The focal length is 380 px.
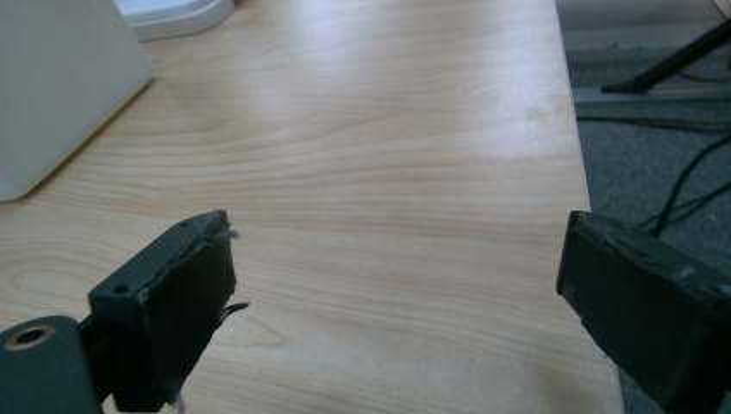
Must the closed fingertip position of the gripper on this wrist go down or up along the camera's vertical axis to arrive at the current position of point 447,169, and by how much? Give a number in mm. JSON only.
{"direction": "up", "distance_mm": 23}

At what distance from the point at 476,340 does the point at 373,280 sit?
41mm

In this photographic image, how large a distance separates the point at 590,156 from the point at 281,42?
0.950m

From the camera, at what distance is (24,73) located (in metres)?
0.218

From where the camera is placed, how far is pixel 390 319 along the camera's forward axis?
0.126 m

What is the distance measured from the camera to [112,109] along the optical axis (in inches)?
10.69

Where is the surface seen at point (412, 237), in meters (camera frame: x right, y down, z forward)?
(0.019, 0.012, 0.148)

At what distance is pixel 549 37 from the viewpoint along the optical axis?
0.765ft

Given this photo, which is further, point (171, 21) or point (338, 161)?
point (171, 21)

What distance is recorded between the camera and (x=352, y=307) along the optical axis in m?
0.132

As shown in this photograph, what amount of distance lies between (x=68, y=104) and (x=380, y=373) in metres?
0.262

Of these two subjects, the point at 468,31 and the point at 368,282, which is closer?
the point at 368,282

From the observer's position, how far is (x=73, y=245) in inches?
7.34

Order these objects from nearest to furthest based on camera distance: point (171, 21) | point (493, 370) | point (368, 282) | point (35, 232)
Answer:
point (493, 370) → point (368, 282) → point (35, 232) → point (171, 21)

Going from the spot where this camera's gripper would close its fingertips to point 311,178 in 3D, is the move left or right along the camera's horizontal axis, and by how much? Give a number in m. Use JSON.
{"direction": "left", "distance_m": 0.035}

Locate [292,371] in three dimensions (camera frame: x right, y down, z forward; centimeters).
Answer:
(-2.3, 5.3, 12.0)

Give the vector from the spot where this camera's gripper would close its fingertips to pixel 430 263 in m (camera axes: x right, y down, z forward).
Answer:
(0.015, 0.014, 0.025)

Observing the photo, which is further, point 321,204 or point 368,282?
point 321,204

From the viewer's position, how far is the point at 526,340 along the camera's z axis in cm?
11.2

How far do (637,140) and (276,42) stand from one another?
1.048m

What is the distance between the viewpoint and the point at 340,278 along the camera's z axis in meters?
0.141

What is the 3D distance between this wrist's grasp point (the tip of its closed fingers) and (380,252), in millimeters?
35

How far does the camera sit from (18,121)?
21.7cm

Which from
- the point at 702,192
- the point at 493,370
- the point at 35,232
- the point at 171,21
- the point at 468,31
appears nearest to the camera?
the point at 493,370

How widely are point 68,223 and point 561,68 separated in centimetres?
28.3

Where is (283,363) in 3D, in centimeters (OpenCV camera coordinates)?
(-2.7, 5.2, 12.3)

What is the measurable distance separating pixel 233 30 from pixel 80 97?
0.538 feet
